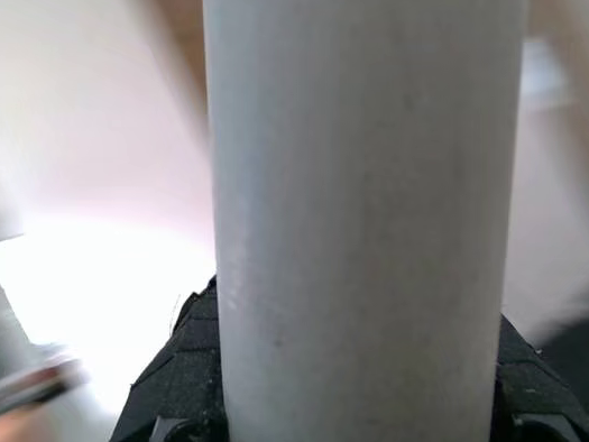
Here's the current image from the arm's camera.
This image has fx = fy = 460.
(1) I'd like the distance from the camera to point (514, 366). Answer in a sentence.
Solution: The camera is 6.5 centimeters from point (514, 366).
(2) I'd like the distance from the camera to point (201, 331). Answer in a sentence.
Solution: The camera is 7.1 centimeters from point (201, 331).
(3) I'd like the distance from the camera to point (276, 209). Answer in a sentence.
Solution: The camera is 5.3 centimeters from point (276, 209).
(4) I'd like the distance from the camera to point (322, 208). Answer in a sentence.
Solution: The camera is 5.2 centimeters from point (322, 208).
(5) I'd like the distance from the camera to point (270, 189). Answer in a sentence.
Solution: The camera is 5.3 centimeters from point (270, 189).
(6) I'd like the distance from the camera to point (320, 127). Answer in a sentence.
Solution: The camera is 5.2 centimeters from point (320, 127).
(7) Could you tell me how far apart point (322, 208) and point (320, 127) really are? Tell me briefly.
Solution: Roughly 0.9 centimeters in a straight line.
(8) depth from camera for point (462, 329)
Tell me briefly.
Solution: Around 5.3 centimeters.
